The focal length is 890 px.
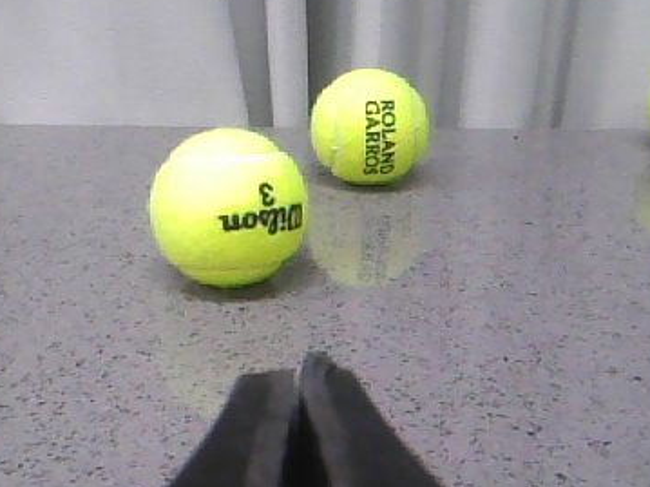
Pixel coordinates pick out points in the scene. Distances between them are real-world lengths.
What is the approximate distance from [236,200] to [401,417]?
110 mm

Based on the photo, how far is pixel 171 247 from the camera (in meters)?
0.356

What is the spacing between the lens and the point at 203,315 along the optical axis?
354mm

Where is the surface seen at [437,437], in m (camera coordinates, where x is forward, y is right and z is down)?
(0.280, 0.035, 0.060)

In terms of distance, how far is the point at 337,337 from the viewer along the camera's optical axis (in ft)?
1.112

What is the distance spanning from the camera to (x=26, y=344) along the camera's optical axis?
1.080 feet

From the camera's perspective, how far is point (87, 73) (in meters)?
0.612

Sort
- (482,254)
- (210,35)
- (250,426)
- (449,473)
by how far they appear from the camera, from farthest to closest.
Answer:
(210,35) → (482,254) → (449,473) → (250,426)

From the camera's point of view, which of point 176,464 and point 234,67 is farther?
point 234,67

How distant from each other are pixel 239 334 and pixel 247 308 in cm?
2.1

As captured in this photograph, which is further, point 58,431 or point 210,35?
point 210,35

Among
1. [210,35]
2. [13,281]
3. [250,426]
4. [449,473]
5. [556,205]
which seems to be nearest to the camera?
[250,426]

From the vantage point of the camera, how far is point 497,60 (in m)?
0.619

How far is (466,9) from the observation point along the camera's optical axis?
616 mm

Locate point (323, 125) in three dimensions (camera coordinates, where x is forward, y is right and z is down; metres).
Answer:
(0.487, -0.001, -0.064)

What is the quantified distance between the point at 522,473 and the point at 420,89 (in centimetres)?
41.5

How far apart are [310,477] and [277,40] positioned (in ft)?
1.733

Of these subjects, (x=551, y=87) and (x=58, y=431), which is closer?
(x=58, y=431)

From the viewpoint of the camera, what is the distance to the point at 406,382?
1.015 feet

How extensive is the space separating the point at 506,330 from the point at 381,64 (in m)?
0.310

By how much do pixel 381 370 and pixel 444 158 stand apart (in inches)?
10.89

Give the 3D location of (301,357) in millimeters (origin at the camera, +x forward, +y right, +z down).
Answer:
(322, -9, 41)

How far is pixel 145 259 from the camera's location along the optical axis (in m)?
0.405
